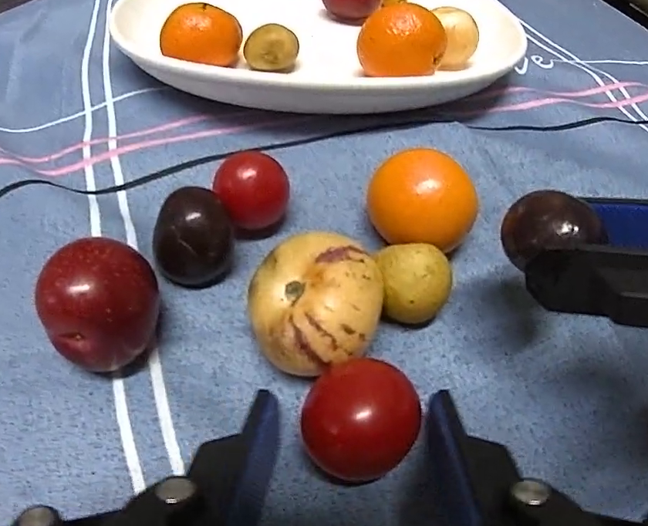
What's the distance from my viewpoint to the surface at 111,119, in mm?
I'd say 218 mm.
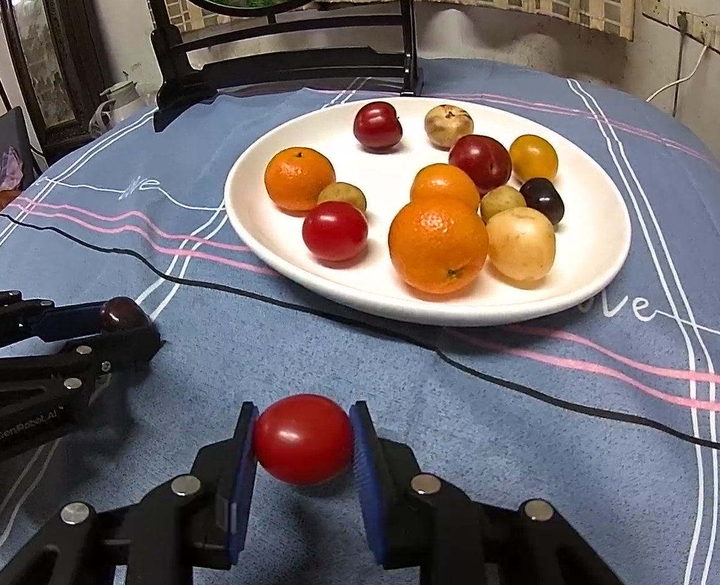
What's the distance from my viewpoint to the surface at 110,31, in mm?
I'd say 1036 mm.
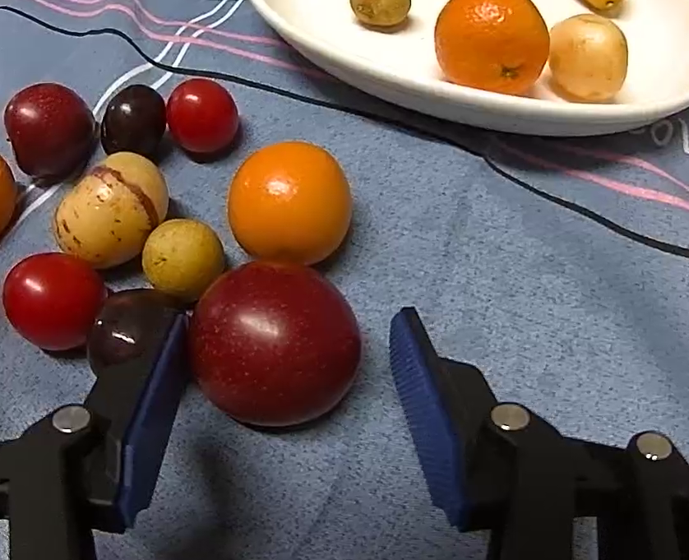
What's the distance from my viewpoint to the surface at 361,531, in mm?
I'd say 116 mm.
